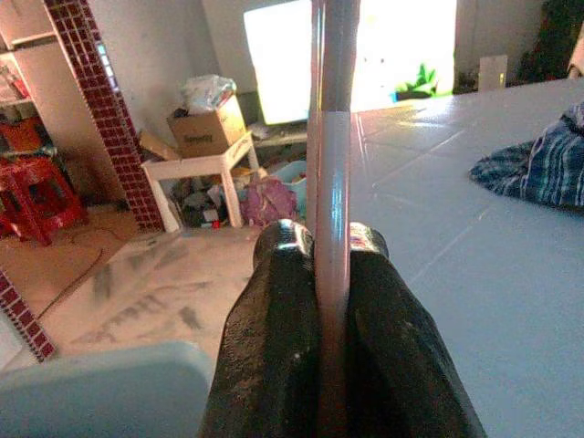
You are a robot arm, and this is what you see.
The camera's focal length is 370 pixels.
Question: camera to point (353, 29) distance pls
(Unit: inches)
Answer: It's about 2.7 inches away.

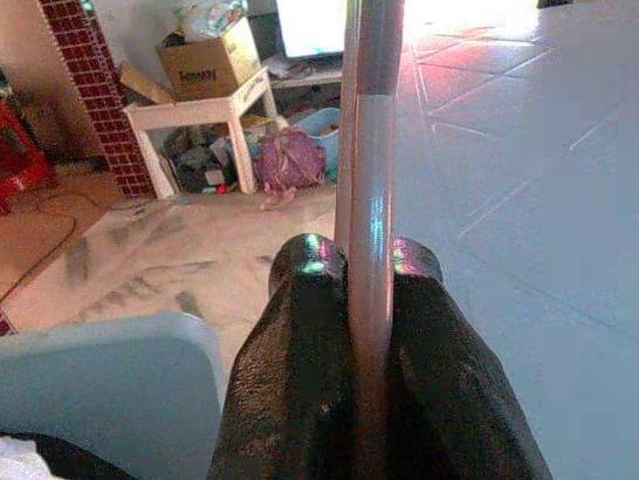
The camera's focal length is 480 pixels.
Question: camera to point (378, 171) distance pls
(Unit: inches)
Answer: It's about 2.9 inches away.

